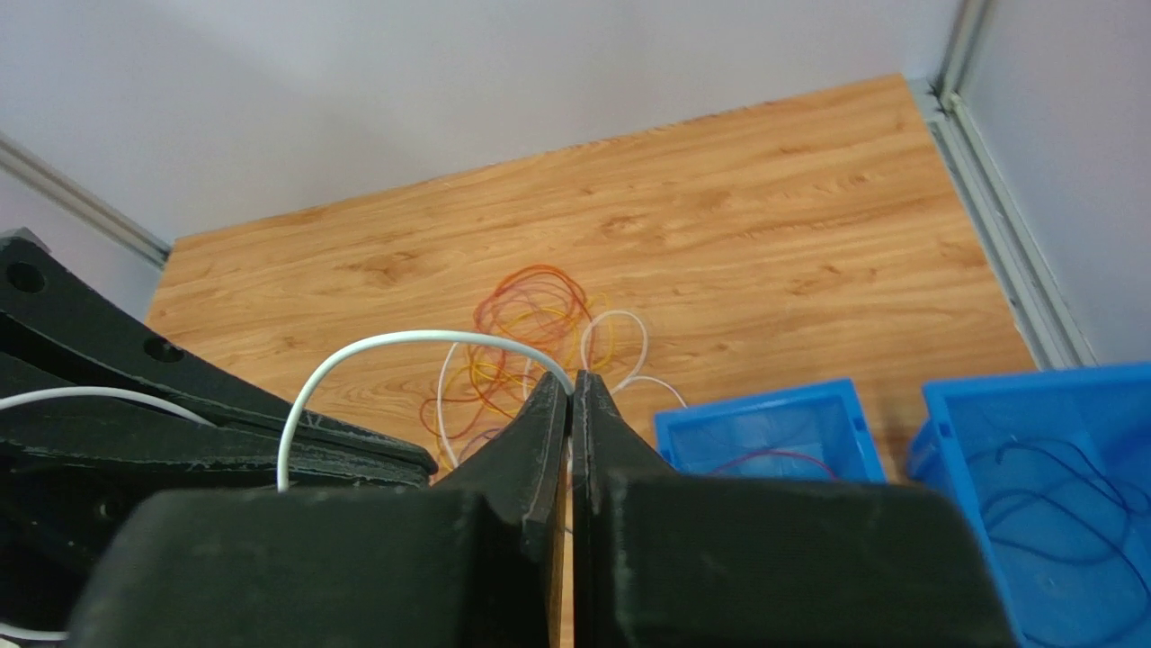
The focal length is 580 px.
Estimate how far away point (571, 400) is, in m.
0.125
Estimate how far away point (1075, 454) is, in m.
0.458
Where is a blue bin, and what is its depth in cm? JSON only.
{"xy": [757, 435], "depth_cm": 49.4}
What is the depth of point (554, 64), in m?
0.687
